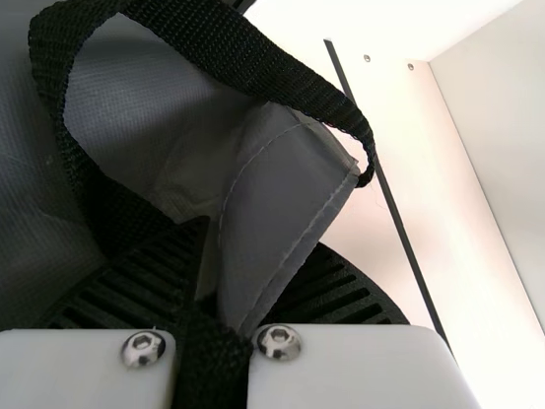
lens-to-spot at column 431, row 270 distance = 54 cm.
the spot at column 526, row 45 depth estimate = 65 cm.
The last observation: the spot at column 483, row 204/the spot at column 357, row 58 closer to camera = The spot at column 357, row 58.
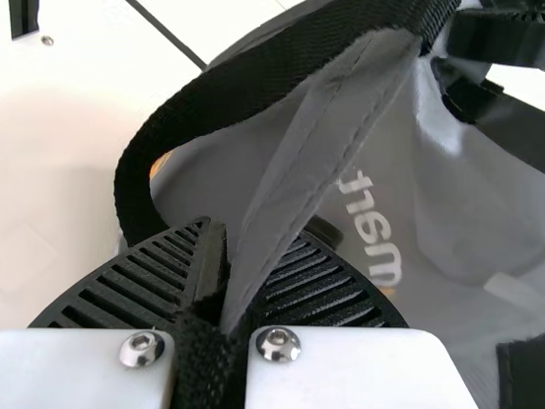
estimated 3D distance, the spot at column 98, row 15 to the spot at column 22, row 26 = 12 cm.
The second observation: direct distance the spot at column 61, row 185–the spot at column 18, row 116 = 10 cm.
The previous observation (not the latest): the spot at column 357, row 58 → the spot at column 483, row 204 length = 36 cm.
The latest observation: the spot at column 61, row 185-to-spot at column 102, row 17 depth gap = 13 cm.
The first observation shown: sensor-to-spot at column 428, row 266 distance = 54 cm.
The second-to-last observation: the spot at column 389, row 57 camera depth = 67 cm.
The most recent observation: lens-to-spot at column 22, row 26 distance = 47 cm.
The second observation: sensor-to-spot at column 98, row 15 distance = 55 cm.
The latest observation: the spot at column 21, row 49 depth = 47 cm.
